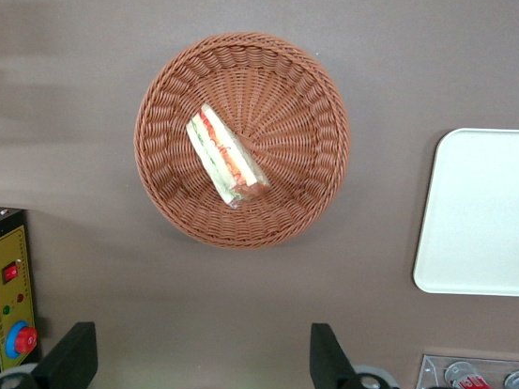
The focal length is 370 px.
**Question:** Does the width of the round reddish-brown wicker basket seen at (306,94) exceed 500 millimetres?
**Answer:** no

**Question:** Find the depth of the cream-beige tray seen at (483,217). In mm, please. Leave out the unit.
**Answer:** 564

**Question:** Which is the more faraway one, the sandwich seen at (226,161) or the red button seen at (10,272)?
**Answer:** red button

